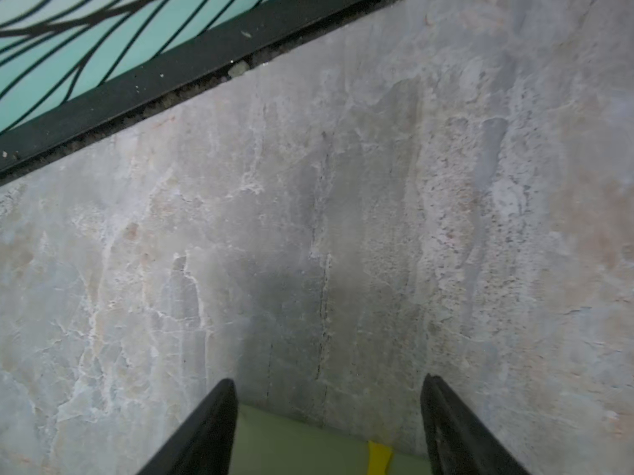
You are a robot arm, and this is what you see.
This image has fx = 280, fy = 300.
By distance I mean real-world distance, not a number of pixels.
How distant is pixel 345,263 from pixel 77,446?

17.3 cm

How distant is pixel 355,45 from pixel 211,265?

12.5 cm

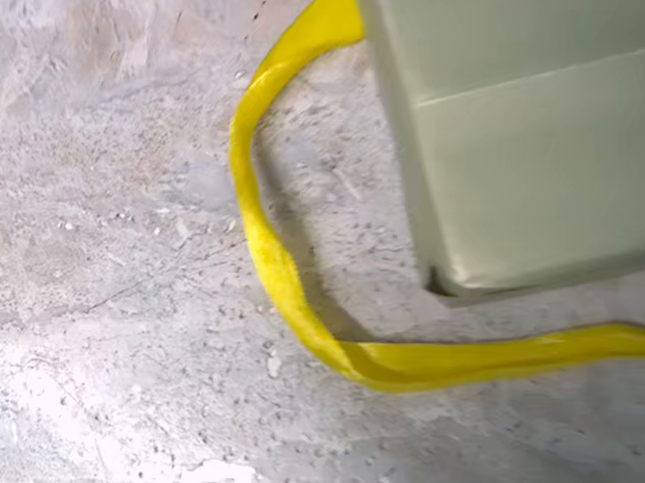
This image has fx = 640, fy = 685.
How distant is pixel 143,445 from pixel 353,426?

6.3 cm

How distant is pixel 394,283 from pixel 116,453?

9.6 cm

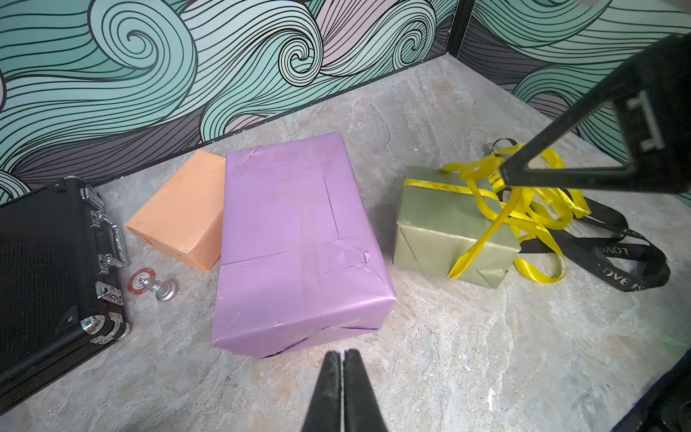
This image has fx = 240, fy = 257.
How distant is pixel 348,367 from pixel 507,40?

85.4 cm

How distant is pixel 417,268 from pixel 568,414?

22.6 cm

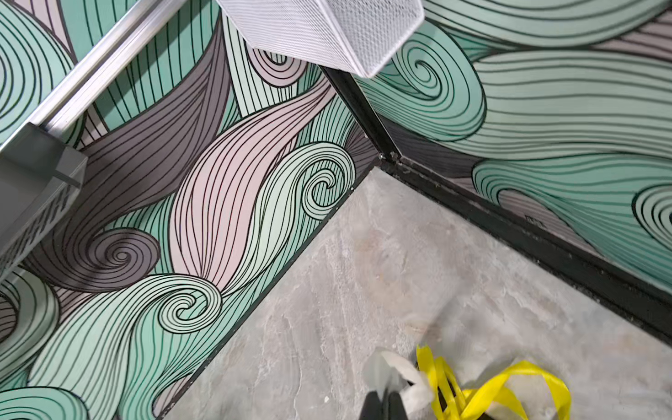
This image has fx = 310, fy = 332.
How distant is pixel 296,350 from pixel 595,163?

45.8 cm

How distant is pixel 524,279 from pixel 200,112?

52.0 cm

